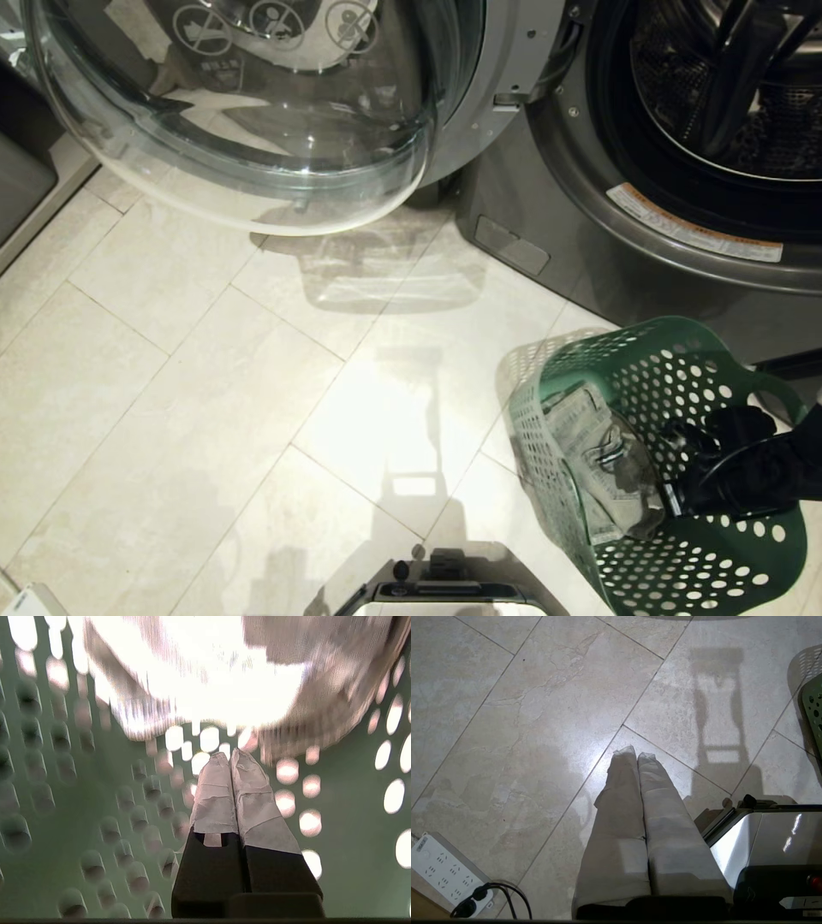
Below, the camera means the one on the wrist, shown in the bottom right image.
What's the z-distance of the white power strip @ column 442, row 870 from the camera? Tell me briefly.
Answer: From the lens, the white power strip @ column 442, row 870 is about 669 mm away.
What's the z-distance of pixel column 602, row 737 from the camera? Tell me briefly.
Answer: From the lens, pixel column 602, row 737 is about 725 mm away.
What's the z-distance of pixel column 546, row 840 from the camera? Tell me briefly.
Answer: From the lens, pixel column 546, row 840 is about 705 mm away.
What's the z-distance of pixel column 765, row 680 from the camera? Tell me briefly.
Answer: From the lens, pixel column 765, row 680 is about 748 mm away.
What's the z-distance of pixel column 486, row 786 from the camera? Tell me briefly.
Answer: From the lens, pixel column 486, row 786 is about 707 mm away.
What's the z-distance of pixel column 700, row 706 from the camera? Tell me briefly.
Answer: From the lens, pixel column 700, row 706 is about 738 mm away.
